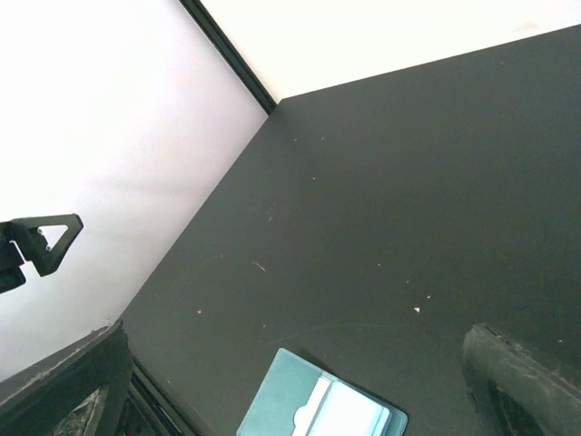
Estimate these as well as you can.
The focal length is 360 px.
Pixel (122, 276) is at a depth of 0.817 meters.
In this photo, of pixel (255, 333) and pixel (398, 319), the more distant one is pixel (255, 333).
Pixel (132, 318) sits 0.720 meters from the camera.
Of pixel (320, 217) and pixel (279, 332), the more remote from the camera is pixel (320, 217).
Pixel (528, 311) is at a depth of 0.310 meters.
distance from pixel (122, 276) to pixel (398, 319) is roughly 0.665 meters
